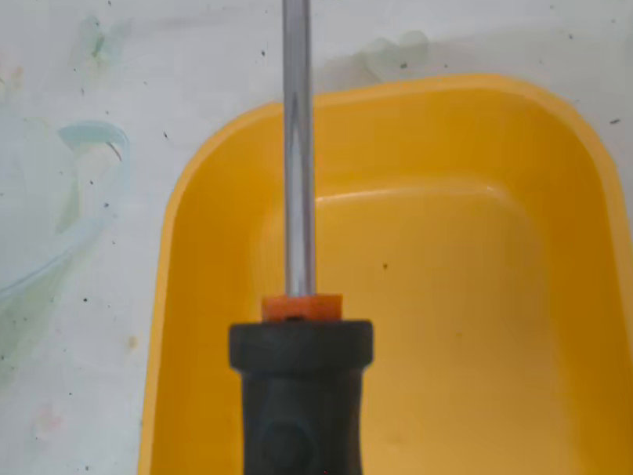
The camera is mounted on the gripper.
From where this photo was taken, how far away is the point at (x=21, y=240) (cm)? 31.1 cm.
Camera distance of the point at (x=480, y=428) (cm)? 22.3 cm.
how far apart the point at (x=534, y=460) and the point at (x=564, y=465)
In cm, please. 1.1 cm.
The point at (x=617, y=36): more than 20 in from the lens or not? No.
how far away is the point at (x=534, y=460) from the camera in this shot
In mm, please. 214 mm.
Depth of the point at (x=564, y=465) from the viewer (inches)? 8.2 in.
